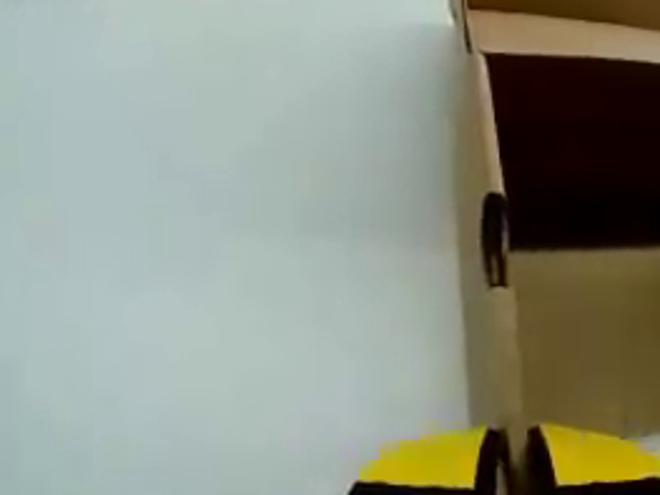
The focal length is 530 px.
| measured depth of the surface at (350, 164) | 26.4cm |
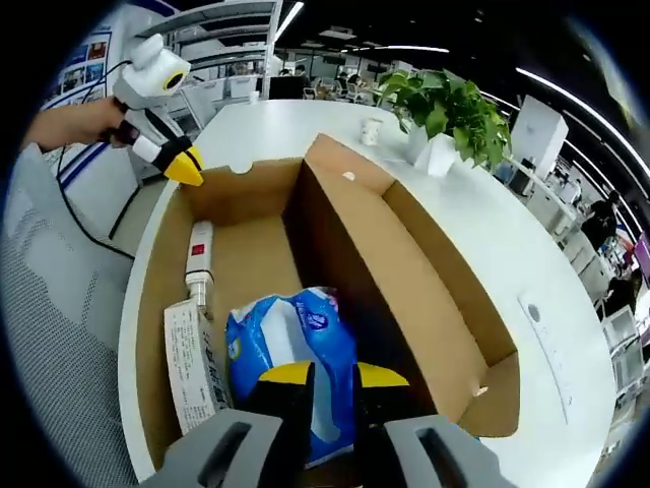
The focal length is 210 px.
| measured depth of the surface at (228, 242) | 24.2cm |
